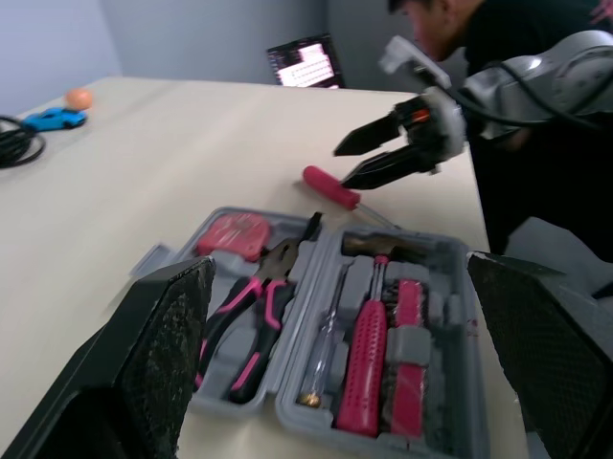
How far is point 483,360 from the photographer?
25.9 centimetres

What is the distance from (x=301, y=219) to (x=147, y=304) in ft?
0.991

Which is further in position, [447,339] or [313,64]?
[313,64]

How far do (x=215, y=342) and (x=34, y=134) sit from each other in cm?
48.9

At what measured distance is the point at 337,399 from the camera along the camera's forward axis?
9.08 inches

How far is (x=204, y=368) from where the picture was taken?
9.78 inches

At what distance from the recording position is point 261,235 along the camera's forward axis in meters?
0.351

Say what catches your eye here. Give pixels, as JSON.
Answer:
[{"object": "person", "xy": [536, 49]}]

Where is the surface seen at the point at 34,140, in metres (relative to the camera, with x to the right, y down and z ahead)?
(-0.427, -0.141, 0.580)

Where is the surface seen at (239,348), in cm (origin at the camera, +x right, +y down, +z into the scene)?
(-4.7, 8.2, 25.9)

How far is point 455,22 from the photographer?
2.670 ft

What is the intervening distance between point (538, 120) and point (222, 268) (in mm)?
299

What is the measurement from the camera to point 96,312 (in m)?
0.304

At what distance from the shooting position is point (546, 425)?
7.1 centimetres

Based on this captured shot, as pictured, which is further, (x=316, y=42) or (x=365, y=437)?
(x=316, y=42)

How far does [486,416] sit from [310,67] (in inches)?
41.93

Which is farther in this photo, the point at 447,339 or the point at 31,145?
the point at 31,145

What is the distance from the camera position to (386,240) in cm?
34.1
